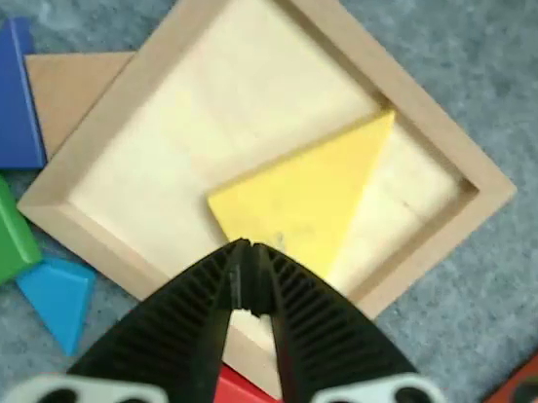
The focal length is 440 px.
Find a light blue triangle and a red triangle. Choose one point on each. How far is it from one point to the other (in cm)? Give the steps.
Light blue triangle: pixel (56, 291), depth ≈ 16.0 cm
Red triangle: pixel (241, 388), depth ≈ 17.1 cm
Difference in the image plane ≈ 7.8 cm
Depth difference = 17.1 - 16.0 = 1.1 cm
Total distance = √(difference in the image plane² + depth difference²) = √(7.8² + 1.1²) = 7.9 cm
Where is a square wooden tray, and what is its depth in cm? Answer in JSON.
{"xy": [153, 67], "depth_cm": 13.8}
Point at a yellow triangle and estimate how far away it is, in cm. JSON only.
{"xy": [313, 193], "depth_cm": 15.0}
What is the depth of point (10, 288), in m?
0.169
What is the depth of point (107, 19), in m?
0.142
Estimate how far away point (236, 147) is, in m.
0.152
